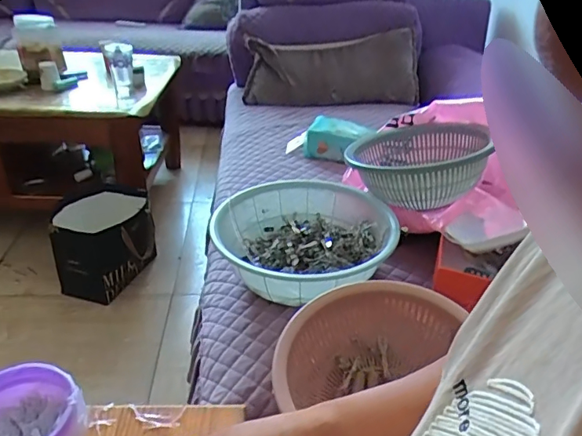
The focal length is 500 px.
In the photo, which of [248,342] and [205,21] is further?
[205,21]

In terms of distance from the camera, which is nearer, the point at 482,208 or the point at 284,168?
the point at 482,208

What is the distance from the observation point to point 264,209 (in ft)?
3.266

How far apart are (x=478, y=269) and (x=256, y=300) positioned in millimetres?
408

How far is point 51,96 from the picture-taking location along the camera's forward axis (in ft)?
5.149

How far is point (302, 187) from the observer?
3.331ft

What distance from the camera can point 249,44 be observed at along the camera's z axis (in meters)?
1.568

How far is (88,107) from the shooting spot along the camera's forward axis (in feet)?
4.803

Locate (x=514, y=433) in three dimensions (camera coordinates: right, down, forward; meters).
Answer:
(0.099, 0.096, 0.223)

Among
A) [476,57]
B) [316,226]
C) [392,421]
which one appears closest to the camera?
[392,421]

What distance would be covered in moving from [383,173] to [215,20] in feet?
6.115

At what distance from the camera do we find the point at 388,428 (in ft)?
1.188

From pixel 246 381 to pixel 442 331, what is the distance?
0.976 ft

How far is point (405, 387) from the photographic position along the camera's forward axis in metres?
0.386

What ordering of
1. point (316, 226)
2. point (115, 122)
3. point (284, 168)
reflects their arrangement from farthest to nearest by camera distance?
point (115, 122)
point (284, 168)
point (316, 226)

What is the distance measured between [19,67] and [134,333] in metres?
1.052

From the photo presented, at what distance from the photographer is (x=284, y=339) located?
2.230 ft

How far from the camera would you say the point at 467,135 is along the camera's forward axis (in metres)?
1.018

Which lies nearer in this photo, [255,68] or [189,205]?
[255,68]

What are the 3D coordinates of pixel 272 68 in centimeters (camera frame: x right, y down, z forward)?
(-5.8, -46.7, 156.9)

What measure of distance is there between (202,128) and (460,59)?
1255 mm

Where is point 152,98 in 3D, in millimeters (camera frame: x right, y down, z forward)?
(-431, -373, 1564)

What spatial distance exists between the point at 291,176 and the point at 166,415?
0.781 metres
